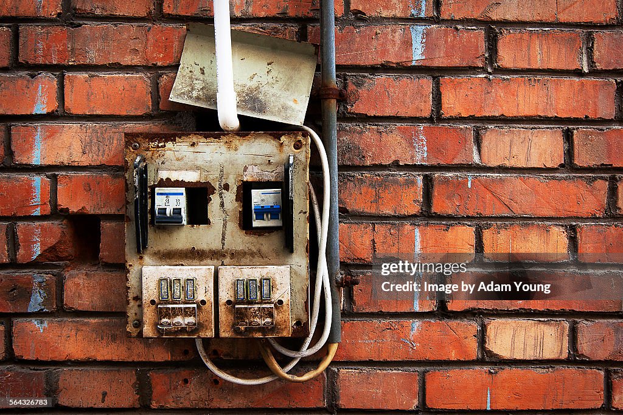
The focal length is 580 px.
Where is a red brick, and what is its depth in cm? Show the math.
Location: (92, 341)
Endpoints: (13, 335), (193, 349)
Size in the image = √((193 − 13)² + (349 − 335)²) = 181 px
Actual size ≈ 23.5 cm
Distance from the camera = focal length × actual size / size in the image = 580 × 23.5 / 181 = 75.3 cm
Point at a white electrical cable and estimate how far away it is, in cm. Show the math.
Location: (319, 281)
Endpoints: (260, 384), (319, 138)
Size in the image = √((319 − 260)² + (384 − 138)²) = 253 px
Actual size ≈ 30.9 cm
Distance from the camera = focal length × actual size / size in the image = 580 × 30.9 / 253 = 70.8 cm
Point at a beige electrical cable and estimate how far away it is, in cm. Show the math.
Location: (293, 377)
Endpoints: (264, 361), (330, 363)
Size in the image = √((330 − 264)² + (363 − 361)²) = 66 px
Actual size ≈ 8.1 cm
Distance from the camera = focal length × actual size / size in the image = 580 × 8.1 / 66 = 71.2 cm
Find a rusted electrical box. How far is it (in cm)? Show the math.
Location: (216, 234)
Endpoints: (216, 133), (218, 335)
Size in the image = √((218 − 216)² + (335 − 133)²) = 202 px
Actual size ≈ 23.7 cm
Distance from the camera = focal length × actual size / size in the image = 580 × 23.7 / 202 = 68.0 cm
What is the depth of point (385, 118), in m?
0.761
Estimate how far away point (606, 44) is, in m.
0.762
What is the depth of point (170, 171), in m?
0.678
